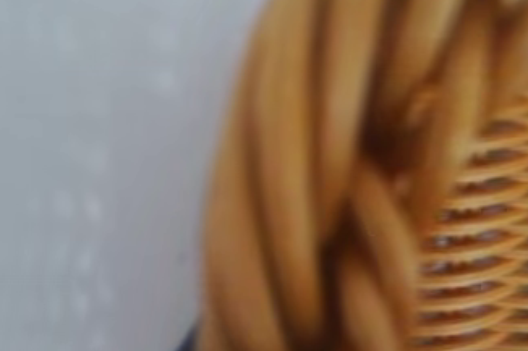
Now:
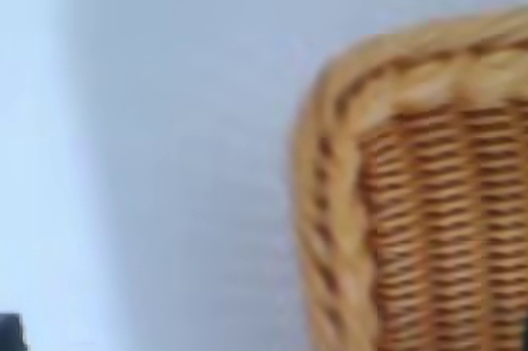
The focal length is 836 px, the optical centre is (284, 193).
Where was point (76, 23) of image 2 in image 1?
out of view
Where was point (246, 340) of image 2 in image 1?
[39, 325]
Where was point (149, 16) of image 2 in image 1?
out of view
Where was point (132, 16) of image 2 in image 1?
out of view
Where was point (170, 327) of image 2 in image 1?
out of view
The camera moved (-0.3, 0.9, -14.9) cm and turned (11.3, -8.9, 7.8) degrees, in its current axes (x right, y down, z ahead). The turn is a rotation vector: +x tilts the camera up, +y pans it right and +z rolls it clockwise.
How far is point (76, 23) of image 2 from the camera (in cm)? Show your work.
Same point in image 1: out of view, so can't triangulate
Estimated depth ≈ 28.4 cm
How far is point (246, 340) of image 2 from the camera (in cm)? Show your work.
Same point in image 1: (39, 325)
Lens distortion: small
With the camera's turn undone = (39, 325) rotated by (-11.3, 8.9, -7.8) degrees = (197, 519)
Shift in y = 519 - 340 = 179 px
Pixels from centre = 519 - 193 = 326 px
Depth = (focal length * move down - pixels from centre * move ahead) / shift = (836 * 0.9 - 326 * (-14.9)) / 179 = (752.4 - (-4857.4)) / 179 = 5609.8 / 179 = 31.3 cm
